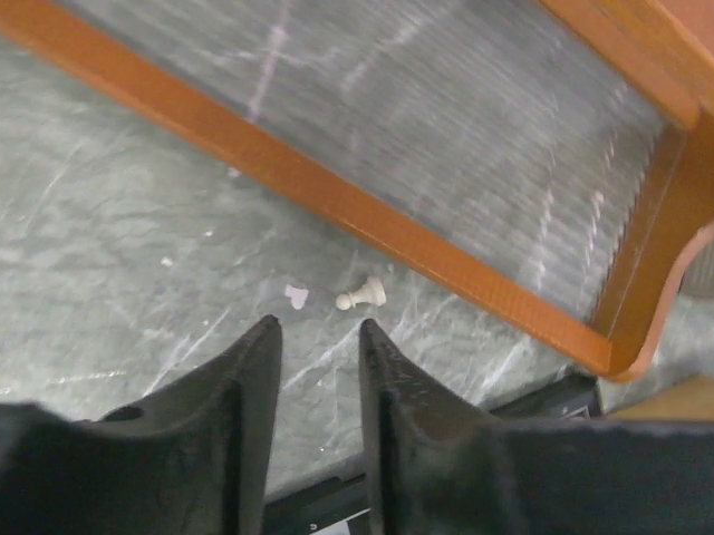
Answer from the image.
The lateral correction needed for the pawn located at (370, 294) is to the right.
